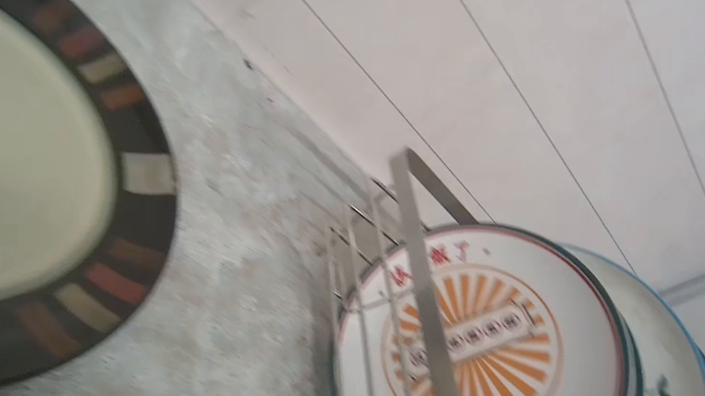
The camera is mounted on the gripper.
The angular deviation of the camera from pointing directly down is 67 deg.
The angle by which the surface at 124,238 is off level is 19 deg.
